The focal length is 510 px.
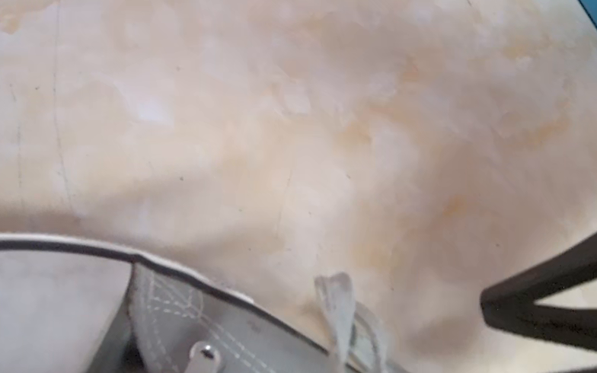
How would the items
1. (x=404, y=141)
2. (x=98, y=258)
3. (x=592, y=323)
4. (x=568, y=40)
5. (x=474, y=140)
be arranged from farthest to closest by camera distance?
(x=568, y=40) → (x=474, y=140) → (x=404, y=141) → (x=592, y=323) → (x=98, y=258)

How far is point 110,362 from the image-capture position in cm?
12.5

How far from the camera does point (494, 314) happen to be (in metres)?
0.188

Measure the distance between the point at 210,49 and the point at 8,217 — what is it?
0.334ft

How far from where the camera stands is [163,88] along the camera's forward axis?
8.25 inches

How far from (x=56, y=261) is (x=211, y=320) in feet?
0.138

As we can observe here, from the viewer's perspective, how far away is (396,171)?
241mm

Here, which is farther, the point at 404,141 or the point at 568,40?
the point at 568,40

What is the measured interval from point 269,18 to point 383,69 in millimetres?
62

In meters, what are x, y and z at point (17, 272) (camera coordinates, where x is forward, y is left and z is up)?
(0.128, 0.068, -0.020)

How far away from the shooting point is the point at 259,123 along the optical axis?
221 millimetres

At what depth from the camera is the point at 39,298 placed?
0.413 ft

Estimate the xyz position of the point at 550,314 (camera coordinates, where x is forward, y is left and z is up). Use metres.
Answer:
(0.182, -0.094, -0.045)

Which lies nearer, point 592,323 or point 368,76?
point 592,323

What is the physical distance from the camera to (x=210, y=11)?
23.4 centimetres

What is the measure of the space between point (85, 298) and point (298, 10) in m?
0.173

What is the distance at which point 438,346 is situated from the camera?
21.3 cm

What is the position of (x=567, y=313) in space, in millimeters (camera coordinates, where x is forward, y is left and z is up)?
(182, -100, -44)

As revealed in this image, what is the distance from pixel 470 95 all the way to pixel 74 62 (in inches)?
7.79

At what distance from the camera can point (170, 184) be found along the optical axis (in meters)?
0.194

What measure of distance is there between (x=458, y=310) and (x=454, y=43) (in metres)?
0.148

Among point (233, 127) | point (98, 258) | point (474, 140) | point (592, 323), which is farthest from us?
point (474, 140)

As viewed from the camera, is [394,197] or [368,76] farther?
[368,76]
